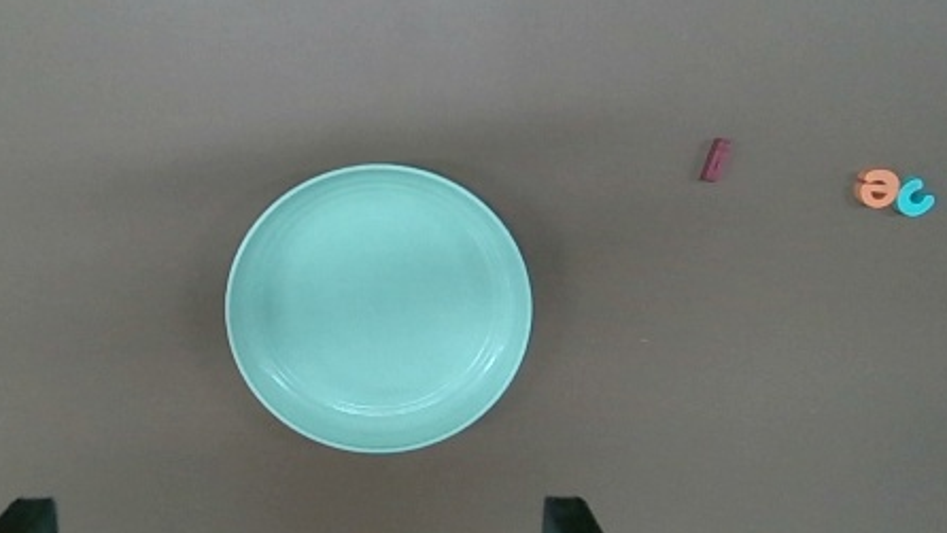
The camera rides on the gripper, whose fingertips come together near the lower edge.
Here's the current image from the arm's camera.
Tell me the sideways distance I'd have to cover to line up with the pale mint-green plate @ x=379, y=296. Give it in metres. right by 0.026m
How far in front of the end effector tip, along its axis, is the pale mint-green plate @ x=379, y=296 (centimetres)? approx. 38.4cm
